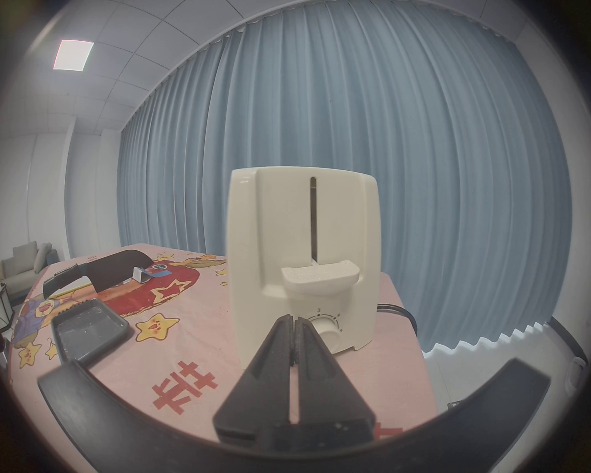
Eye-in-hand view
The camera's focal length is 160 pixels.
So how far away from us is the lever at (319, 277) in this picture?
9.5 centimeters.
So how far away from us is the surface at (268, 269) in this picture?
10.2 centimeters.
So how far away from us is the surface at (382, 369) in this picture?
10.5 centimeters.
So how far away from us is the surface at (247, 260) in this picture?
9.7 centimeters.
